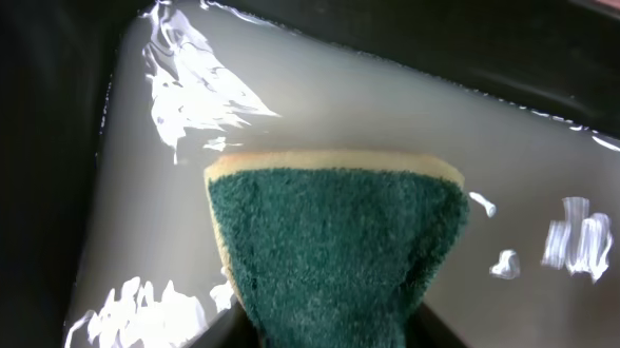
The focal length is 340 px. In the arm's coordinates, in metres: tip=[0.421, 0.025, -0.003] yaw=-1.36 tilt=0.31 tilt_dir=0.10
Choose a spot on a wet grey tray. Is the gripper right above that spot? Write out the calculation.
Wet grey tray: at (341, 116)
Going straight down, the gripper lands at: (327, 311)
Error right in the image ≈ 0.003 m
Error up in the image ≈ 0.054 m
Image right, in the arm's axes = (cos(yaw), sin(yaw)) = (cos(-1.36), sin(-1.36)) = (0.209, -0.978)
Image up, in the arm's axes = (-sin(yaw), cos(yaw)) = (0.978, 0.209)
Move = error right * image right + error up * image up = 0.003 * (0.209, -0.978) + 0.054 * (0.978, 0.209) = (0.053, 0.008) m
New position = tip + move = (0.421, 0.025) + (0.053, 0.008) = (0.474, 0.033) m
Length of the move = sqrt(0.053^2 + 0.008^2) = 0.054 m
Lined up (within 0.02 m)? 0.054 >= 0.02, so no
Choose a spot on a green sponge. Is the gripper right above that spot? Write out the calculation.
Green sponge: at (335, 253)
Going straight down, the gripper lands at: (327, 311)
Error right in the image ≈ 0.001 m
Error up in the image ≈ 0.024 m
Image right, in the arm's axes = (cos(yaw), sin(yaw)) = (cos(-1.36), sin(-1.36)) = (0.209, -0.978)
Image up, in the arm's axes = (-sin(yaw), cos(yaw)) = (0.978, 0.209)
Move = error right * image right + error up * image up = 0.001 * (0.209, -0.978) + 0.024 * (0.978, 0.209) = (0.024, 0.004) m
New position = tip + move = (0.421, 0.025) + (0.024, 0.004) = (0.445, 0.029) m
Length of the move = sqrt(0.024^2 + 0.004^2) = 0.024 m
Lined up (within 0.02 m)? 0.024 >= 0.02, so no
